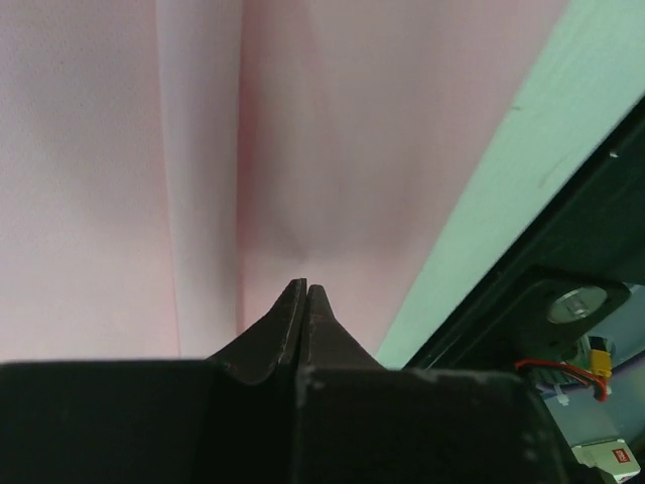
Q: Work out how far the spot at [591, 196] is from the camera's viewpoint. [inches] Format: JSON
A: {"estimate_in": 6}
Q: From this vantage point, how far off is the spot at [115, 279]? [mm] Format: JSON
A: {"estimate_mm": 156}
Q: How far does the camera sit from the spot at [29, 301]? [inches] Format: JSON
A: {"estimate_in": 6}
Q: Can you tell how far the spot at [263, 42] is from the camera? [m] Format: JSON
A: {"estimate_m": 0.10}
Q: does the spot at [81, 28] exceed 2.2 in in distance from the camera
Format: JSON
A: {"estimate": true}
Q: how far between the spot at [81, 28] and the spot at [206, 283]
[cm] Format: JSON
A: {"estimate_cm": 10}
